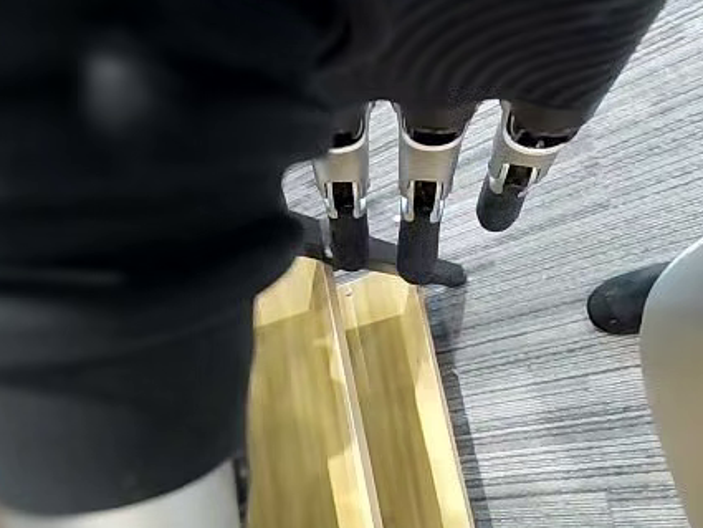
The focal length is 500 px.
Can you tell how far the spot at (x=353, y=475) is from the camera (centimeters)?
Approximately 36.8 centimeters.
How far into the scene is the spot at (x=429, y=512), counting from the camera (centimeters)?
It's about 49.5 centimeters away.
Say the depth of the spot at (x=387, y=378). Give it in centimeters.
53.2 centimeters.
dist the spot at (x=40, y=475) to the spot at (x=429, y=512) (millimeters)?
Straight line: 518 millimeters.
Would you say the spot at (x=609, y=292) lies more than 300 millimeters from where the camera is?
yes
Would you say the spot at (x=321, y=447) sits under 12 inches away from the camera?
no
